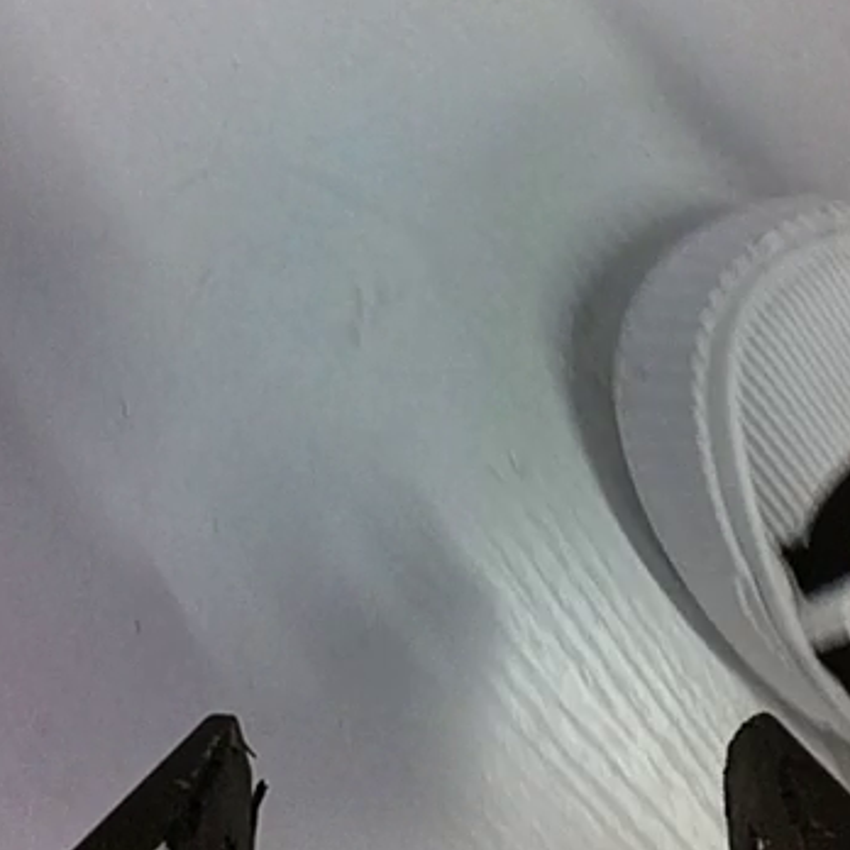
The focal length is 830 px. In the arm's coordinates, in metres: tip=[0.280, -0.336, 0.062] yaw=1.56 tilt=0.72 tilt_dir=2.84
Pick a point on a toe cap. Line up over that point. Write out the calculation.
Toe cap: pixel (812, 399)
Where the gripper would land: (426, 675)
Error right in the picture ≈ 0.055 m
Error up in the picture ≈ 0.049 m
Picture right, in the arm's axes = (cos(yaw), sin(yaw)) = (cos(1.56), sin(1.56)) = (0.011, 1.000)
Picture up, in the arm's axes = (-sin(yaw), cos(yaw)) = (-1.000, 0.011)
Move = error right · picture right + error up · picture up = 0.055 · (0.011, 1.000) + 0.049 · (-1.000, 0.011) = (-0.048, 0.056) m
Target = tip + move = (0.280, -0.336) + (-0.048, 0.056) = (0.232, -0.280) m
Length of the move = √((-0.048)² + 0.056²) = 0.074 m
Lined up before moving (within 0.02 m)? 0.074 ≥ 0.02, so no
